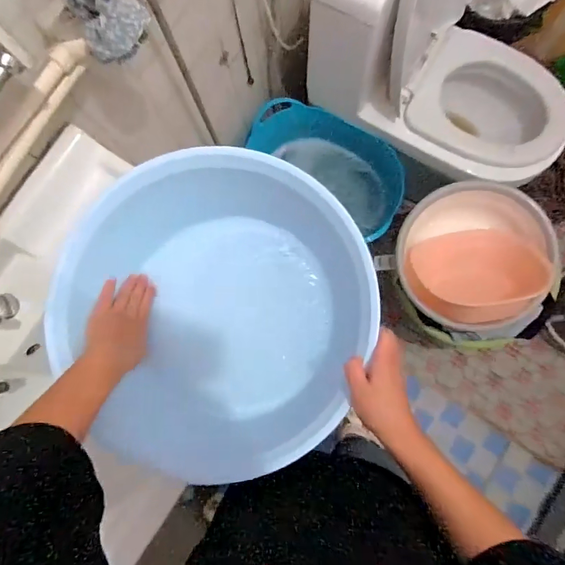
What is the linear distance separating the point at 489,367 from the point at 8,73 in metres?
1.47

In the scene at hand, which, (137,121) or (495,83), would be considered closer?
(137,121)

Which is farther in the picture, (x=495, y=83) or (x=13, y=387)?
(x=495, y=83)

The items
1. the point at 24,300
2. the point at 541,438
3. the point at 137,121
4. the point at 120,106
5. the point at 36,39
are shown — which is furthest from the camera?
the point at 541,438

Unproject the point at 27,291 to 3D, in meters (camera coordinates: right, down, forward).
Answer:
(-0.426, 0.016, 0.658)

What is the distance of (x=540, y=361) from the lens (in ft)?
5.04

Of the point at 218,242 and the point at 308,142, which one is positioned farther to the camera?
the point at 308,142

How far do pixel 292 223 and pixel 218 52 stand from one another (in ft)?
1.81

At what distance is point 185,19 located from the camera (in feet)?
2.49

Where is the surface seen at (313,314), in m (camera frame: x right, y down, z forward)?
(0.046, 0.049, 0.603)

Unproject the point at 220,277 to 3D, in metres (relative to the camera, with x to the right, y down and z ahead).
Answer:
(-0.098, -0.007, 0.635)

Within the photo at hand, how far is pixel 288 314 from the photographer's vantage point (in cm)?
61.7

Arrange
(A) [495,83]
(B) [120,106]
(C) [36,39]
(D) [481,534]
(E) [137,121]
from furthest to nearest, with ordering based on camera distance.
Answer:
(A) [495,83] → (E) [137,121] → (B) [120,106] → (C) [36,39] → (D) [481,534]

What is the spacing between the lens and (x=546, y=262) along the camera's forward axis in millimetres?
922

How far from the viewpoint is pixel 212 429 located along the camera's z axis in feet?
1.98

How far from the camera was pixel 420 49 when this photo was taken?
1.05m

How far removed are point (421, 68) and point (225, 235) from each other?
79.9cm

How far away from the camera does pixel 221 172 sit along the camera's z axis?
23.20 inches

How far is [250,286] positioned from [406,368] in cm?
100.8

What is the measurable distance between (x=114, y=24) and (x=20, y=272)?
1.345 ft

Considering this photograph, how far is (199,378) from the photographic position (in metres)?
0.62

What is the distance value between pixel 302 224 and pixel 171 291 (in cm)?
23.1

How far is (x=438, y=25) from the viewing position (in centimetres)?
103.7
